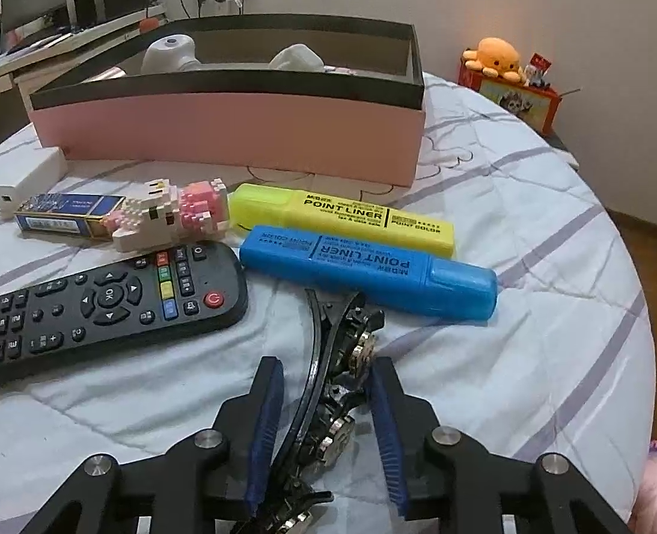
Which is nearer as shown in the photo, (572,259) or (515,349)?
(515,349)

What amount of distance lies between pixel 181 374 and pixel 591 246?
0.21 metres

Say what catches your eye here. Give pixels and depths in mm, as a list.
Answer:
- black remote [97,310]: 120 mm
- black hair clip [331,406]: 105 mm
- pink brick toy [169,217]: 143 mm
- yellow highlighter [349,217]: 157 mm
- blue highlighter [373,277]: 134 mm

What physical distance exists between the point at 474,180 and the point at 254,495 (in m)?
0.20

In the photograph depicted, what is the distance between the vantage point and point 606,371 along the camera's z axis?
0.12m

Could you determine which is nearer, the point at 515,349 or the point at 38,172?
the point at 515,349

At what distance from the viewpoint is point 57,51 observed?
687 mm

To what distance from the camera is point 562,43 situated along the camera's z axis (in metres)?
0.96

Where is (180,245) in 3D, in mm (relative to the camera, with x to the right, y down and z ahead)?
(-62, -9, 148)

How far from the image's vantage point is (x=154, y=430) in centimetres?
9.9

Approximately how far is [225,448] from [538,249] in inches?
6.56

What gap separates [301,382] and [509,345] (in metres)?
0.08

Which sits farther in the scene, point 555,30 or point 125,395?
point 555,30

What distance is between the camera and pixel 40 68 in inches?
28.45

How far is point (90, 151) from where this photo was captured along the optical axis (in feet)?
0.71

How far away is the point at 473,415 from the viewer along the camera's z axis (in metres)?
0.11

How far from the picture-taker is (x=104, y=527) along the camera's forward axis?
0.155ft

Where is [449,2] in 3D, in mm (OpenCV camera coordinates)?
(409, -896, 967)
